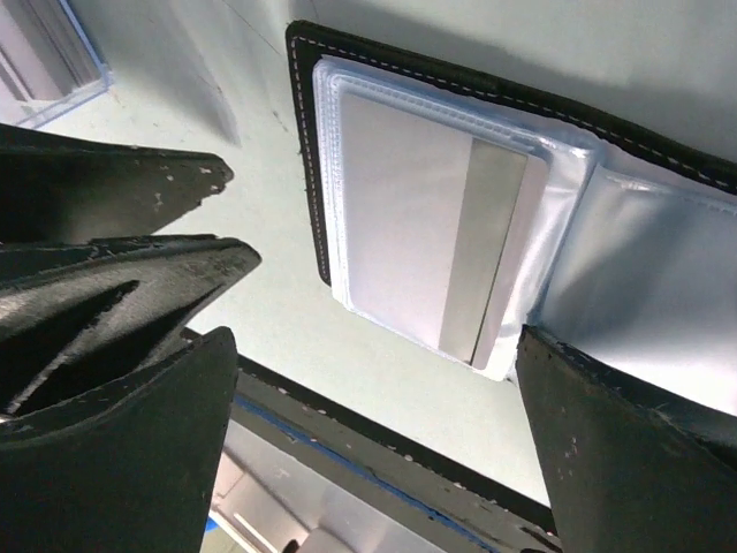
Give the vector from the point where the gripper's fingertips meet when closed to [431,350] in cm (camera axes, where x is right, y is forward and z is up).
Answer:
(2.2, 4.7, -1.2)

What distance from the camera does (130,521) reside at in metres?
0.085

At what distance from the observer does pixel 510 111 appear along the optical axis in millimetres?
106

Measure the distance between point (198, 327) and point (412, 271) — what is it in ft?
0.816

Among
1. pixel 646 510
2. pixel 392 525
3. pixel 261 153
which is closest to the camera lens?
pixel 646 510

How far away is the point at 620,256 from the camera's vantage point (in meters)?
0.111

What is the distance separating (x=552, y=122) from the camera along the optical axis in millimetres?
103

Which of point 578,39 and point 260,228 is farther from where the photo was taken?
point 260,228

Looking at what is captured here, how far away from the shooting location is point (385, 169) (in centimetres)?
13.2

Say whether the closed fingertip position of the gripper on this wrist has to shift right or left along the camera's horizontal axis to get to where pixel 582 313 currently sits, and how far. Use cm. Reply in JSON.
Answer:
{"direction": "right", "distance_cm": 5.2}

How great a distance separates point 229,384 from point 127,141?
0.494 ft

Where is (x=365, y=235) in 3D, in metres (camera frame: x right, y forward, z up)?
(-0.001, 0.155, 0.013)

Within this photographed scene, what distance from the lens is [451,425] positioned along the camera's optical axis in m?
0.228

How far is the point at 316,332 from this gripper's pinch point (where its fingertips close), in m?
0.105

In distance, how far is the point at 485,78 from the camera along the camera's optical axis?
108 millimetres

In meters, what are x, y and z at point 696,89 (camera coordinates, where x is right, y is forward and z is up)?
(0.058, 0.086, 0.033)

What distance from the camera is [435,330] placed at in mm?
166

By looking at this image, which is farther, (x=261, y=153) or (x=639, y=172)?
(x=261, y=153)

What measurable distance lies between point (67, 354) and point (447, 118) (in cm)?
12.6

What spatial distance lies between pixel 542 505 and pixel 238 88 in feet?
0.729

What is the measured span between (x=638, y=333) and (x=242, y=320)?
23.0 cm

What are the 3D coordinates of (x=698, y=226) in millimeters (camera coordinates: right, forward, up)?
(67, 98, 10)

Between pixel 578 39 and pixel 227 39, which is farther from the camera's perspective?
pixel 227 39

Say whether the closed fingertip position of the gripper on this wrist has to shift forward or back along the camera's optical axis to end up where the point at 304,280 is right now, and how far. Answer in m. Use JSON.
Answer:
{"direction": "forward", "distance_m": 0.072}

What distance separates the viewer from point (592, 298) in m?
0.121

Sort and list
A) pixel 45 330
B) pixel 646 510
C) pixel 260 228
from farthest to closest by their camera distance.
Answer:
pixel 260 228, pixel 45 330, pixel 646 510

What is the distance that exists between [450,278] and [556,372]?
0.137ft
